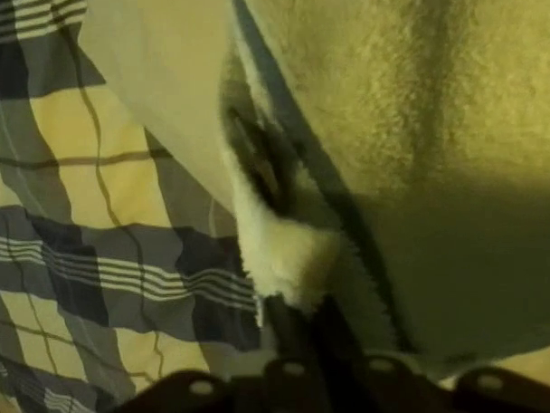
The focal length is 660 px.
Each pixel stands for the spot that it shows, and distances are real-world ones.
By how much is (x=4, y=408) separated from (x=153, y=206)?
37.47 inches

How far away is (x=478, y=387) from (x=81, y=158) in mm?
625

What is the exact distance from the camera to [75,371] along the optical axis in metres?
1.012

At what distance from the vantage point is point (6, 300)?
104.2 centimetres

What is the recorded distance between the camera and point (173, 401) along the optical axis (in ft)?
0.364

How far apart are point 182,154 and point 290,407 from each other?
17.77 inches

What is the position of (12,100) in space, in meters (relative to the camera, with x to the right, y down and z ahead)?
(-0.294, -0.119, 0.721)

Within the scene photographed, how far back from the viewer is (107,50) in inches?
21.66

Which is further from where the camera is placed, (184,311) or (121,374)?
(121,374)

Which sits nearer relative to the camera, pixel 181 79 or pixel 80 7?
pixel 181 79

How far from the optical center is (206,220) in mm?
617

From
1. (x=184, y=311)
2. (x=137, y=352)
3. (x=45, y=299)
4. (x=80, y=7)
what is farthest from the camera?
(x=45, y=299)

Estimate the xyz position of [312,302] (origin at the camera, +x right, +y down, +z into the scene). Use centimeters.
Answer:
(0.8, 2.2, 15.3)

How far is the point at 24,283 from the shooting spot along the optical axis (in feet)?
3.186

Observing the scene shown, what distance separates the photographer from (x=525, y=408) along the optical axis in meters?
0.117

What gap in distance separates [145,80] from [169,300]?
11.59 inches

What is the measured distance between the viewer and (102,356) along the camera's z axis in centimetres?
88.2
